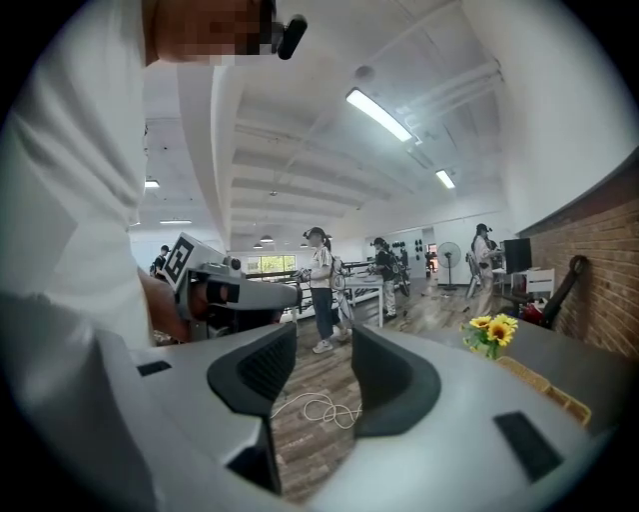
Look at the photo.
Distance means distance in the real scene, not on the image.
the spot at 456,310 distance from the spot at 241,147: 5.31 m
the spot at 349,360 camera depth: 1.54 m
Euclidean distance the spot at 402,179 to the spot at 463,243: 2.68 m
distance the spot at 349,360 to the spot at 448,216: 4.86 m
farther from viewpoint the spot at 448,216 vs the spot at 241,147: the spot at 448,216
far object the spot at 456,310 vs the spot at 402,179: the spot at 402,179
